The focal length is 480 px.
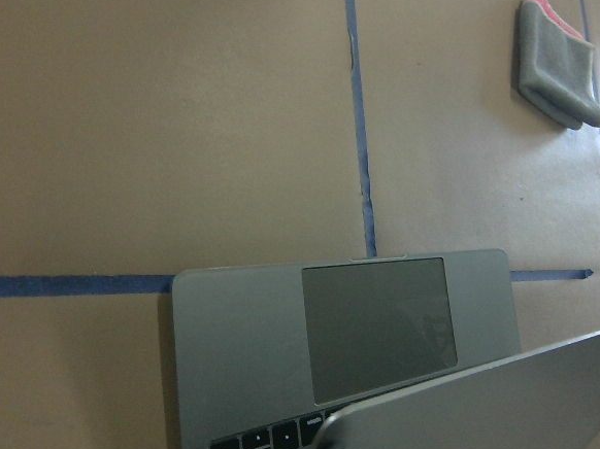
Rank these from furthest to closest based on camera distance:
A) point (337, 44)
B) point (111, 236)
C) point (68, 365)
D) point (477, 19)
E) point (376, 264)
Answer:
point (477, 19) > point (337, 44) > point (376, 264) > point (111, 236) > point (68, 365)

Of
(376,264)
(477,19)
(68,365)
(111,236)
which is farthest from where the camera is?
(477,19)

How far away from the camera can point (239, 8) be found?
12.74 inches

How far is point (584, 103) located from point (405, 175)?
0.28 meters

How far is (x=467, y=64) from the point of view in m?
0.46

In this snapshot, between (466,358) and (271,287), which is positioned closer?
(271,287)

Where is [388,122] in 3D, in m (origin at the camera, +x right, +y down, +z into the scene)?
(0.071, -0.082, 0.384)

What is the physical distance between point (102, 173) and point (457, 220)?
0.936 feet

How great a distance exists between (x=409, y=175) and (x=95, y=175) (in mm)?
237

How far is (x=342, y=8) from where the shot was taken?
37.7 cm

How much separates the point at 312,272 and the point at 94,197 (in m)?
0.14

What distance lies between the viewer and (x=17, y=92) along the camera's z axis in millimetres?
243

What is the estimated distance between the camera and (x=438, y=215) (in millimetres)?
398

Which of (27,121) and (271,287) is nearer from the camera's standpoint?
(27,121)

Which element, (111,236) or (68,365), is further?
(111,236)

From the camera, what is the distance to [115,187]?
0.26 metres

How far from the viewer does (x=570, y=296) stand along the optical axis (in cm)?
48.8

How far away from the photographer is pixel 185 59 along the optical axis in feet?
0.97

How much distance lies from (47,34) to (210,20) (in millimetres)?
98

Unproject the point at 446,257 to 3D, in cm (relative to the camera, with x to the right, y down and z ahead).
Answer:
(11.9, 2.7, 38.4)

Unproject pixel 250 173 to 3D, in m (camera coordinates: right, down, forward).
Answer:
(-0.032, -0.033, 0.307)

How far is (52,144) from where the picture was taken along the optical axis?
0.25 m

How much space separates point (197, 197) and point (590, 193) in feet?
1.56
